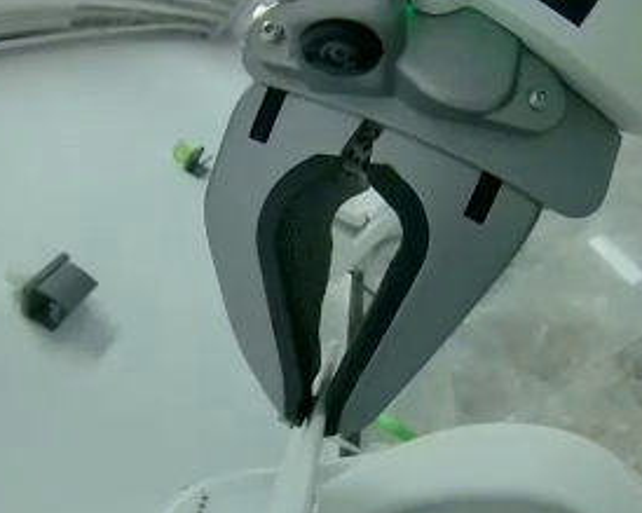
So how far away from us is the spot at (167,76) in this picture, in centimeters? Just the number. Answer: 271.7
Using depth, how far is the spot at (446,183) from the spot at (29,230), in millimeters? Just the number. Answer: 1240
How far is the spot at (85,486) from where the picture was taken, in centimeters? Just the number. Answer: 53.1
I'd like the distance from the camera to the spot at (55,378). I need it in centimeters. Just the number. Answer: 66.6
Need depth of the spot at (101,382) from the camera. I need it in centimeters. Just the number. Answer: 73.3
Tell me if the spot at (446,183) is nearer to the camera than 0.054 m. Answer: No.
